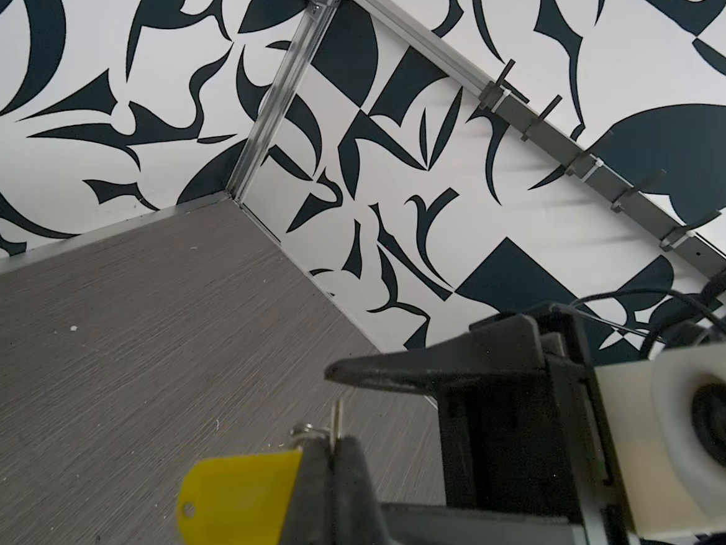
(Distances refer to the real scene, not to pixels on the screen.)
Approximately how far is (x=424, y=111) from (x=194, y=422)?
55.6cm

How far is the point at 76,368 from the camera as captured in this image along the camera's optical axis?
0.474 meters

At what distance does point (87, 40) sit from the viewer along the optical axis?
0.414m

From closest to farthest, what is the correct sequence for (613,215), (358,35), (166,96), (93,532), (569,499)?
(569,499) < (93,532) < (166,96) < (613,215) < (358,35)

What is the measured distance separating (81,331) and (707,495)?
0.584 metres

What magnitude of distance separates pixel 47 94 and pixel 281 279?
45.3cm

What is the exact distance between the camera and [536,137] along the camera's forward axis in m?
0.615

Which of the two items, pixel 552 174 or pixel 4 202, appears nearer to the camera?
pixel 4 202

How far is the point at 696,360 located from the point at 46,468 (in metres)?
0.517

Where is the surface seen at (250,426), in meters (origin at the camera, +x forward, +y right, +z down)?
(0.562, -0.151, 0.188)

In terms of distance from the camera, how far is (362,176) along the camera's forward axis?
0.774 meters

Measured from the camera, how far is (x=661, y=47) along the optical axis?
54.7 centimetres

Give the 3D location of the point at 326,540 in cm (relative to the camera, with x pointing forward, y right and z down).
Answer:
(6.9, -0.6, 3.9)

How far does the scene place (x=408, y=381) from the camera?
16.9cm

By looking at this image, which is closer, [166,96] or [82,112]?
[82,112]

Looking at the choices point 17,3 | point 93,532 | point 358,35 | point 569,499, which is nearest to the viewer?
point 569,499

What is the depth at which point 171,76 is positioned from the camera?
0.545m

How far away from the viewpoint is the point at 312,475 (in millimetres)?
82

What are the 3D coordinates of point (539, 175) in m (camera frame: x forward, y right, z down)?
(0.656, 0.269, -0.143)

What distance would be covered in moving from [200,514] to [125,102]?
1.832 ft

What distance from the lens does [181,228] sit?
2.316 ft

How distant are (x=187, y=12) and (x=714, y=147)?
705mm

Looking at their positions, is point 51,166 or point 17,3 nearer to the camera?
point 17,3
